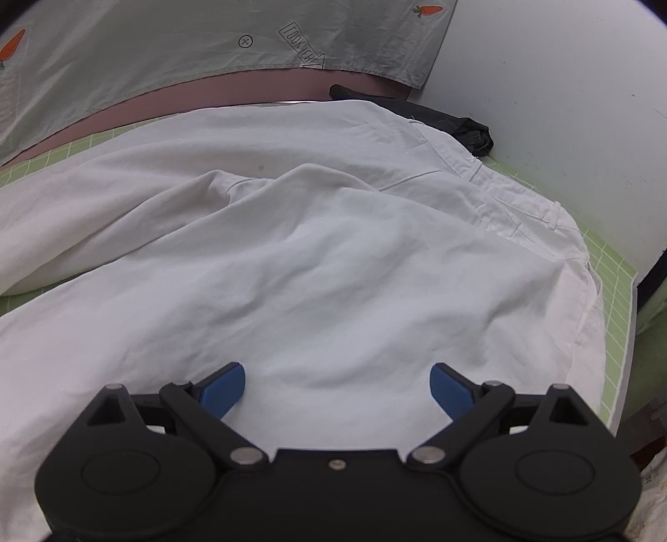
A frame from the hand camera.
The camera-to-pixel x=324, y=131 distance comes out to 344 mm.
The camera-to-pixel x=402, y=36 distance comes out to 539 mm.
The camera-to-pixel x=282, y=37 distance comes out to 446 mm.
